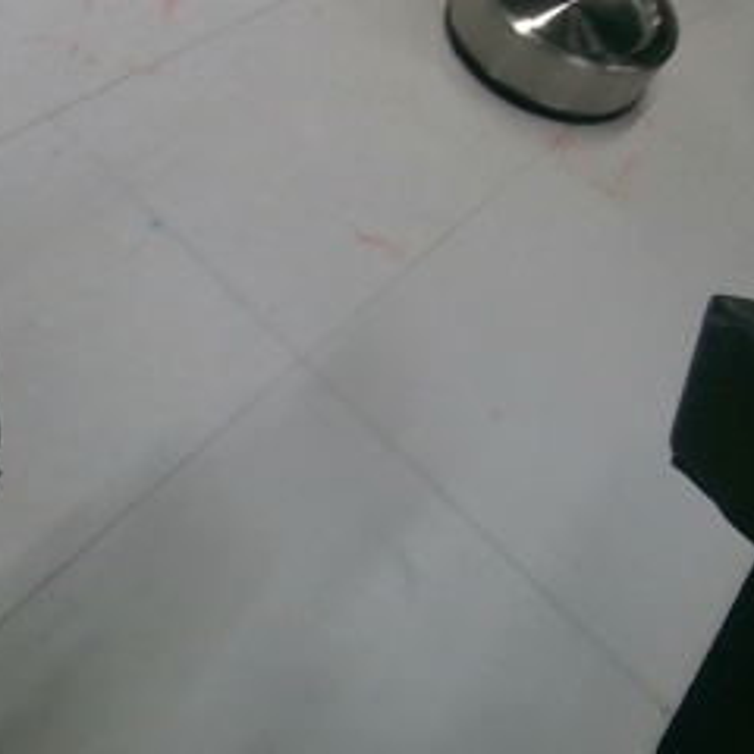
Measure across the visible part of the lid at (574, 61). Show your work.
Actual size: about 6.2 cm
Endpoints: (463, 61), (664, 61)
Apparent size = 664 - 463 = 201 px
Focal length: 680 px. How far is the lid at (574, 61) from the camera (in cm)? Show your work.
Depth = focal length * actual size / apparent size = 680 * 6.2 / 201 = 21.0 cm
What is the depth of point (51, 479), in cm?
13.4
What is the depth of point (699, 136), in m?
0.229
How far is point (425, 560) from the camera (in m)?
0.142
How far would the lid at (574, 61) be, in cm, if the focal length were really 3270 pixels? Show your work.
Depth = focal length * actual size / apparent size = 3270 * 6.2 / 201 = 100.9 cm
